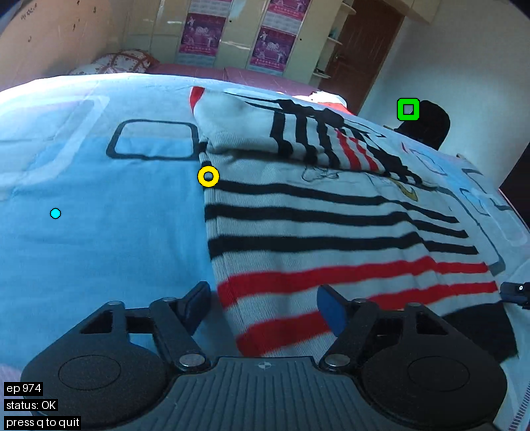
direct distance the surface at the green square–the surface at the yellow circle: 133.3 inches
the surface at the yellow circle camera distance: 8.2 inches
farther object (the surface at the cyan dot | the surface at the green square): The surface at the green square
